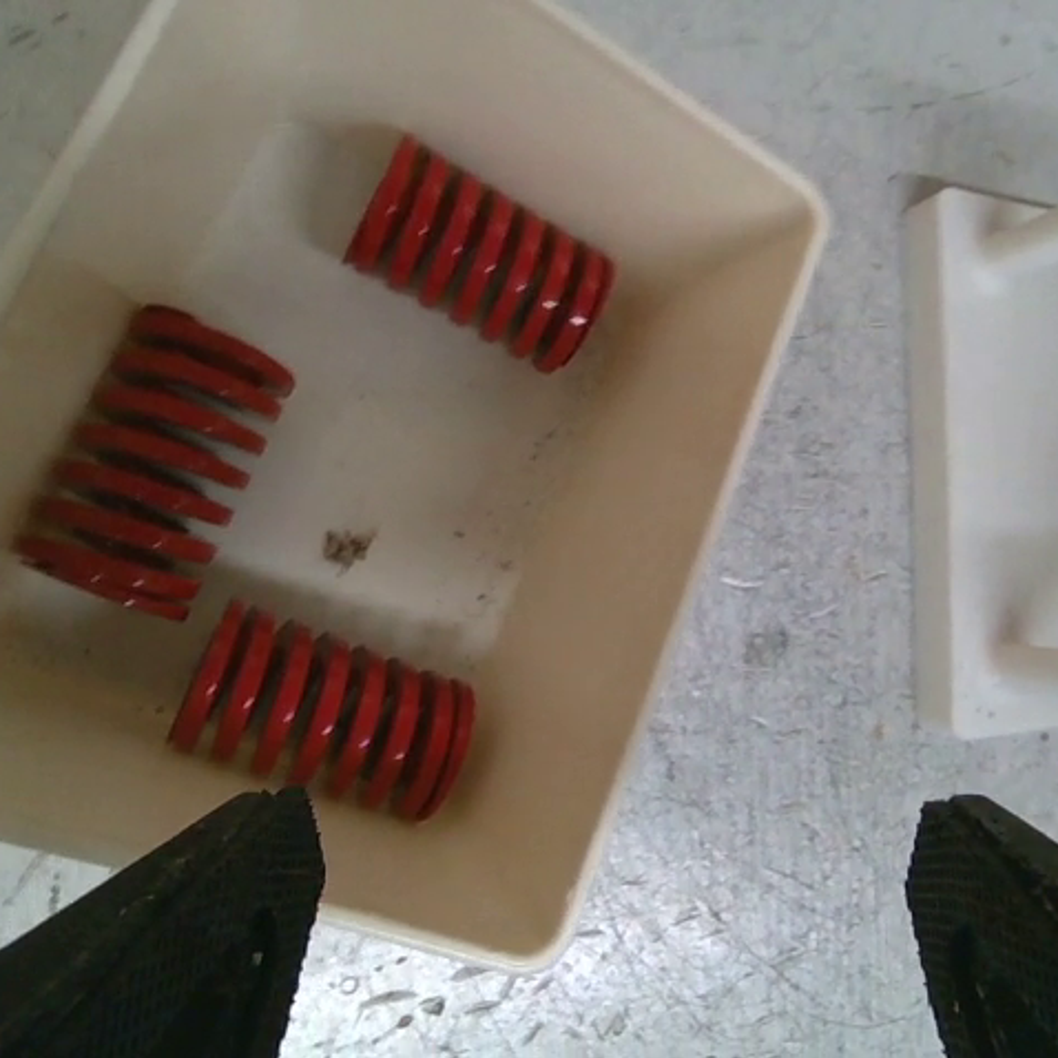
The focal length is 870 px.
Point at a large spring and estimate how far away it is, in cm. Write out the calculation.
Location: (370, 724)
Endpoints: (196, 670), (460, 766)
Size in pixels = √((460 - 196)² + (766 - 670)²) = 281 px
Actual size ≈ 5.2 cm
Depth = focal length · actual size / size in pixels = 870 · 5.2 / 281 = 16.1 cm
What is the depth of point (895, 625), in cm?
25.5
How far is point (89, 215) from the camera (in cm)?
12.0
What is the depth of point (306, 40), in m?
0.160
